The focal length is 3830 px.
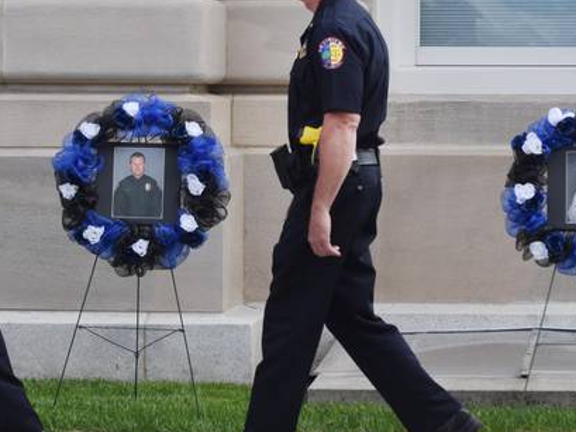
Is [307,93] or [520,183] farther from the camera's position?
[520,183]

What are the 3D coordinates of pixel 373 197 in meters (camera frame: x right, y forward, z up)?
(0.33, 14.73, 0.07)

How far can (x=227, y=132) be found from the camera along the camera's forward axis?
875 inches

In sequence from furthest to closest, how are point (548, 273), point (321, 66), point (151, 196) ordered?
point (548, 273), point (151, 196), point (321, 66)

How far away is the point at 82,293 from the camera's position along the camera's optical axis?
836 inches

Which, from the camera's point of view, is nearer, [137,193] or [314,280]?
[314,280]

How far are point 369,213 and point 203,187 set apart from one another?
4.18 m

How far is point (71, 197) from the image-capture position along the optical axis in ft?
62.0

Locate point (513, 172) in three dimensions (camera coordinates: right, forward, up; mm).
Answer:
(1140, 19398, 221)

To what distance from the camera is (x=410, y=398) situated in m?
14.8

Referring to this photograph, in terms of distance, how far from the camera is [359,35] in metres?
14.4

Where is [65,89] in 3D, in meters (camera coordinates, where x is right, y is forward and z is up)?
(-1.26, 21.65, 0.72)

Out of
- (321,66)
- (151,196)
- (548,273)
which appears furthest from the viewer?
(548,273)

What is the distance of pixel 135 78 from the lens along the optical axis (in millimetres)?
21440

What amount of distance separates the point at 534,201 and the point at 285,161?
4.63 meters

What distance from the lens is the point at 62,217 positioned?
19367 millimetres

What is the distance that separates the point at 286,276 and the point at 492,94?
857cm

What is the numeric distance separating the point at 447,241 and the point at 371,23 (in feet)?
25.9

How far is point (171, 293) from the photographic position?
21132 mm

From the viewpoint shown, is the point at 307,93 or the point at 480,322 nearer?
the point at 307,93

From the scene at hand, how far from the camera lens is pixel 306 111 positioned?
14615mm

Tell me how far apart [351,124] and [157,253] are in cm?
484

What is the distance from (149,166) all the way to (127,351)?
1.92m
